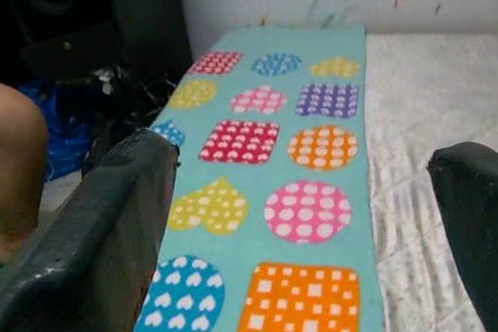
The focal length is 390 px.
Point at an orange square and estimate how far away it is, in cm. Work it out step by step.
Location: (301, 313)
Opposite edges: (241, 316), (358, 316)
Apparent size = 358 − 241 = 117 px
Real size ≈ 13.7 cm
Distance from the camera = focal length × real size ÷ apparent size = 390 × 13.7 ÷ 117 = 45.7 cm
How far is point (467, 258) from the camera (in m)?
0.085
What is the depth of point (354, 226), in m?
0.569
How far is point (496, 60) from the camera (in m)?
0.987
